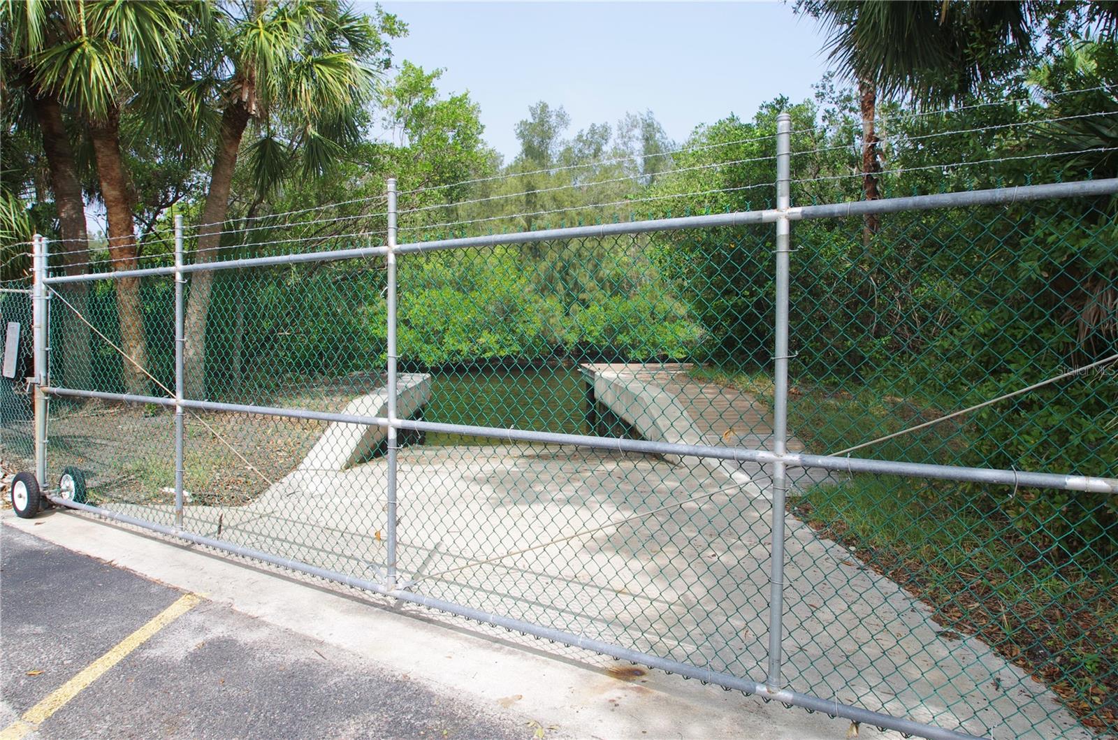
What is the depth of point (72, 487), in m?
5.402
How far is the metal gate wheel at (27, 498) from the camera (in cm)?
515.8
